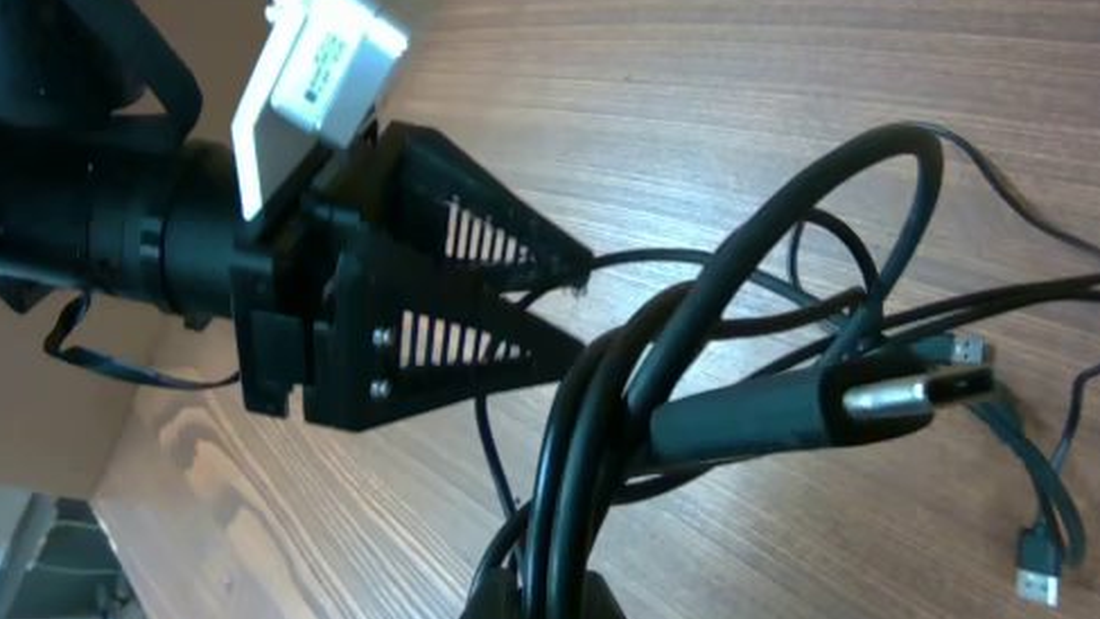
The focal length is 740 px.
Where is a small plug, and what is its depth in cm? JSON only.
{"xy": [1040, 545], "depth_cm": 30.4}
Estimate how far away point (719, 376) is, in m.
0.42
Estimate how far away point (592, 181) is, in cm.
52.7
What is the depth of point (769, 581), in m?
0.38
